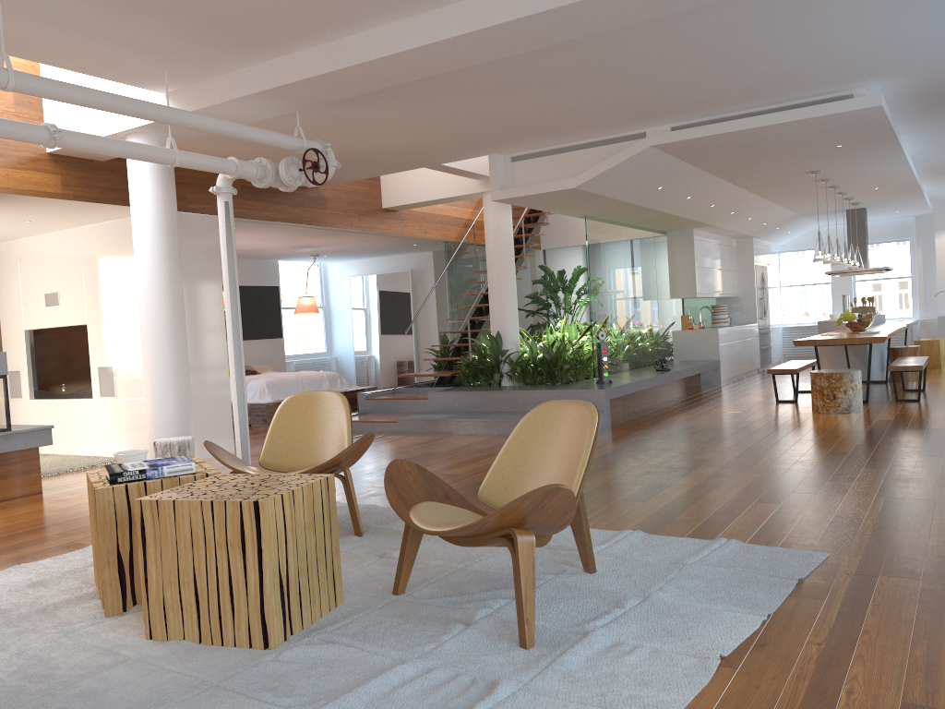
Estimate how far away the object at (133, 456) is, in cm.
368.7
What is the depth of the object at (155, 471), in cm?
349.4
